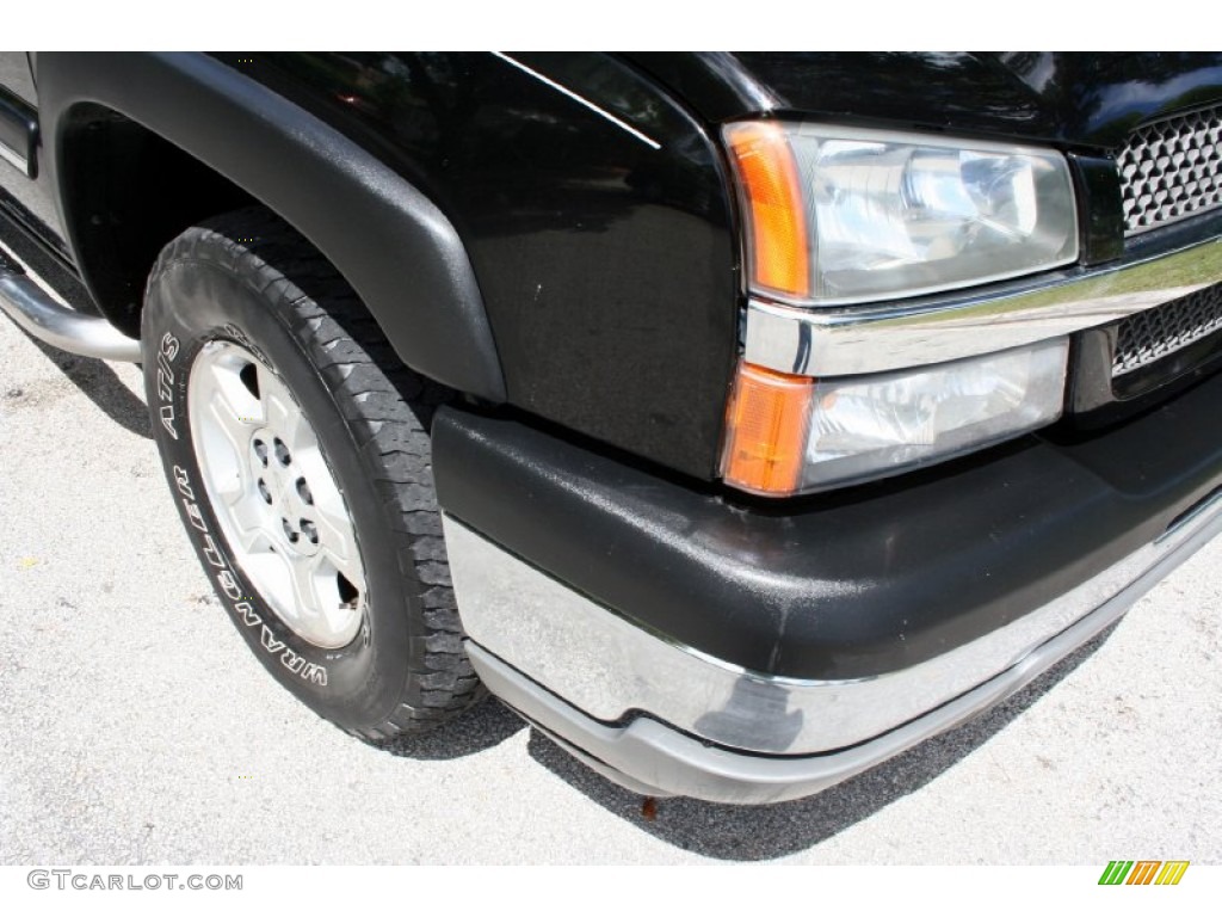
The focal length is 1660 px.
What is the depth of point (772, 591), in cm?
193.2
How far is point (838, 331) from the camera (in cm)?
187.8
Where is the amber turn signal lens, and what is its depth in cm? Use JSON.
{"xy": [771, 207], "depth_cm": 185.7}
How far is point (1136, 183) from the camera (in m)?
2.074
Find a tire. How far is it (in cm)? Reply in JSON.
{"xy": [303, 472], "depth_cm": 252.9}
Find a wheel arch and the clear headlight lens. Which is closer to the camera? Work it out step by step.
Wheel arch: pixel (246, 171), depth ~ 228.7 cm
Clear headlight lens: pixel (896, 210), depth ~ 190.5 cm
Comparison: 190.5 < 228.7
Closer to the camera: clear headlight lens
